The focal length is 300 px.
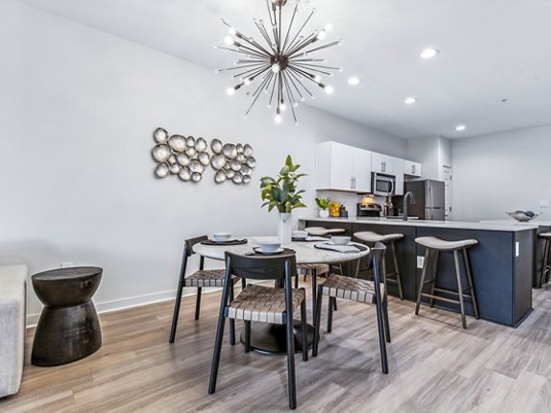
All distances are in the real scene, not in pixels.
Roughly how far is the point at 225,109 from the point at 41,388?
3074 millimetres

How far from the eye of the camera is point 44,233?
2596 mm

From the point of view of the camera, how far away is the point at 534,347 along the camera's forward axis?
2.20 meters

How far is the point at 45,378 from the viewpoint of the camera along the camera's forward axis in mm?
1801

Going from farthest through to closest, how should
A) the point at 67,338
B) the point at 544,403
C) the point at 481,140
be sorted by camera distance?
the point at 481,140
the point at 67,338
the point at 544,403

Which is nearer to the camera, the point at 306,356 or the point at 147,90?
the point at 306,356

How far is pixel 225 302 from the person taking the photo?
1678mm

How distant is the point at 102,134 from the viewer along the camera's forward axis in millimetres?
2872

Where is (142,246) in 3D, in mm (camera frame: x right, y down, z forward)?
(-1356, 410, 3114)

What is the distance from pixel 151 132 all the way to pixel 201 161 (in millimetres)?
598

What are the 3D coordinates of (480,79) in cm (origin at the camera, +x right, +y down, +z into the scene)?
(254, -157, 370)

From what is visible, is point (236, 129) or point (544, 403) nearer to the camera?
point (544, 403)

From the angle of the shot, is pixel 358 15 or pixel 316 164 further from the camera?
pixel 316 164

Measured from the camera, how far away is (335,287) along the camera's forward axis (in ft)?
6.61

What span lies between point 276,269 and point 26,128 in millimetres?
2448

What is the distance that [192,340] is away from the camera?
2.32 meters

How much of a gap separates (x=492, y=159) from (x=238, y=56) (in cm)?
571

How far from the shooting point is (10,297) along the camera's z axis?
1634 mm

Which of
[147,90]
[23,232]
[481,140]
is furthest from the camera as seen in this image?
[481,140]

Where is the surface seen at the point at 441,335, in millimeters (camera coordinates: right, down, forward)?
(1341, 1040, 2425)

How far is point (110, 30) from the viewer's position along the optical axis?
113 inches

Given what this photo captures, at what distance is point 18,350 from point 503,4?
13.2ft

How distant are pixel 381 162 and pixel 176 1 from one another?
412cm
